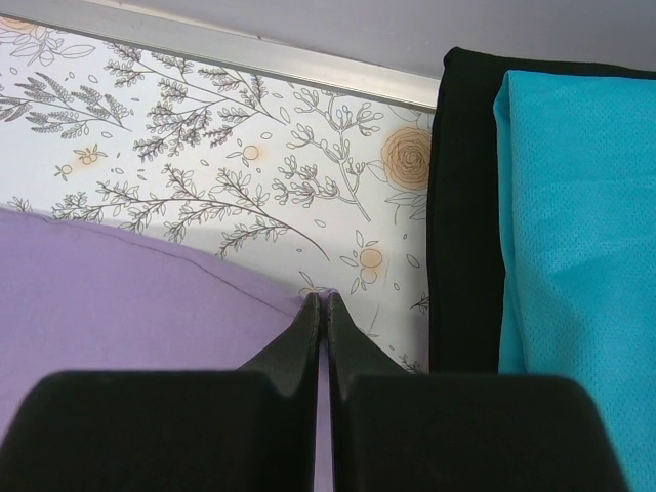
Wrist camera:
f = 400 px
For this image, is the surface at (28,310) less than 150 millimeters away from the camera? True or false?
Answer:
False.
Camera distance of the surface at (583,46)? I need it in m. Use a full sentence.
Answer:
From the lens, the surface at (583,46) is about 0.241 meters away.
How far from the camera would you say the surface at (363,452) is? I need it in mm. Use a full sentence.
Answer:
Seen from the camera, the surface at (363,452) lies at a depth of 31 millimeters.
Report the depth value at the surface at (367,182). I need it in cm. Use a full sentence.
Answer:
The range from the camera to the surface at (367,182) is 23.9 centimeters.
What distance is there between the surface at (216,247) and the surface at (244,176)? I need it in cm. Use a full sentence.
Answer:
A string stretched from the surface at (216,247) to the surface at (244,176) would measure 4.5 centimeters.
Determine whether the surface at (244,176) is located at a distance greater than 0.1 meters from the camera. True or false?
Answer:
True.
